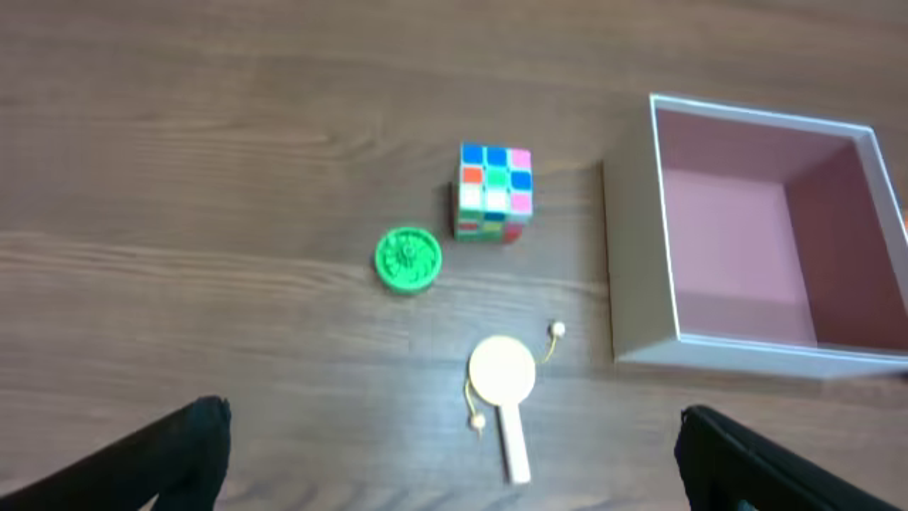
(1) Any idea how wide the green round toy near x=407, y=250 is? Reply in plain English.
Solution: My estimate is 5.1 cm.
(2) The white handle near x=508, y=413 — depth? Reply in plain English.
Solution: It's roughly 33.4 cm from the lens.
(3) At what distance from the camera does the green round toy near x=407, y=250 appear? Reply in plain English.
Solution: Maybe 35.6 cm.
